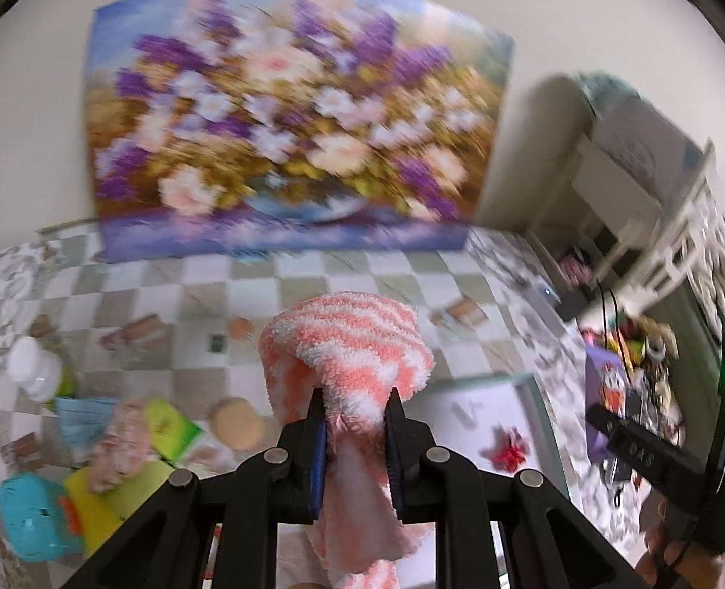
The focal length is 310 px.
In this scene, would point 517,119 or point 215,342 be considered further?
point 517,119

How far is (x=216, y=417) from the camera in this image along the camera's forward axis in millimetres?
274

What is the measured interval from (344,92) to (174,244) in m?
0.307

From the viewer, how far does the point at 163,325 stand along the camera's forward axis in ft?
1.057

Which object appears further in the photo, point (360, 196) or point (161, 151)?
point (360, 196)

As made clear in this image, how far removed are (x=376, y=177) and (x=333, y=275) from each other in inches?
5.96

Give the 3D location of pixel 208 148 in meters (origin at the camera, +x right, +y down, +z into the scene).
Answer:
(-0.190, -0.187, 0.322)

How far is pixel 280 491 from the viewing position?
6.2 cm

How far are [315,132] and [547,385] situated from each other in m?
0.479

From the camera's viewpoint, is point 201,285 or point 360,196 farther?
point 360,196

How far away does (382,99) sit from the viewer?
34.6cm

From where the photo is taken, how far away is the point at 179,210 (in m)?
0.354

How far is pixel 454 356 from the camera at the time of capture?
39.0 centimetres

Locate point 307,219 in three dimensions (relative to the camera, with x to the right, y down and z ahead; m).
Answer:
(-0.076, -0.106, 0.420)

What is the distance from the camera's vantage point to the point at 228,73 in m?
0.274

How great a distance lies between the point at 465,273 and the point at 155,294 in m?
0.470

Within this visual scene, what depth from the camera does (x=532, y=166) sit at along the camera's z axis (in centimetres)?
53.4

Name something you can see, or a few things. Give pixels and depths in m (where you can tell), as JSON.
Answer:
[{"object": "green packet", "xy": [170, 425], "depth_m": 0.236}, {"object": "blue face mask", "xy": [85, 415]}, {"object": "teal toy", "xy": [34, 515]}, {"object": "red bow", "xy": [507, 448], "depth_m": 0.301}, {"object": "white cap", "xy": [33, 367]}, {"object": "fluffy pink-and-white striped sock", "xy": [347, 344], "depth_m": 0.106}]
